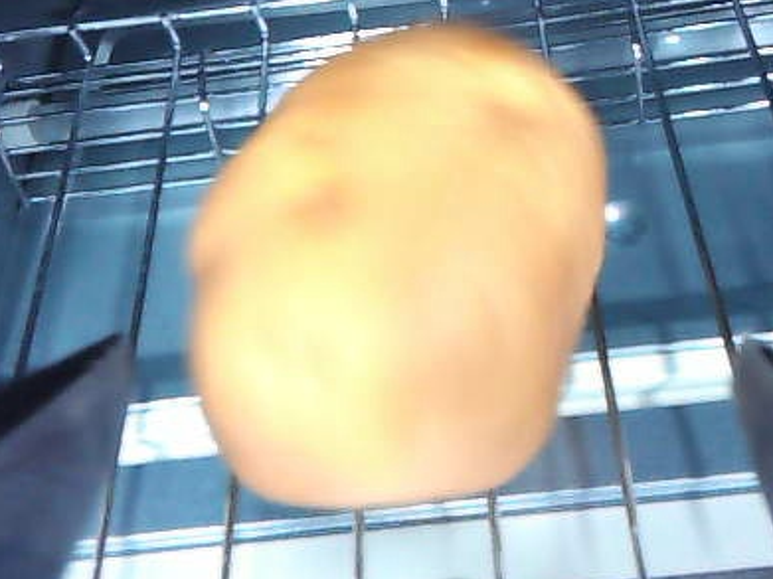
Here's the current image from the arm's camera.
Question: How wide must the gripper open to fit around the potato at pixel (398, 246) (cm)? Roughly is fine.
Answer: 6cm

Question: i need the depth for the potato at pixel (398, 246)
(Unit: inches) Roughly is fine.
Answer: 5in

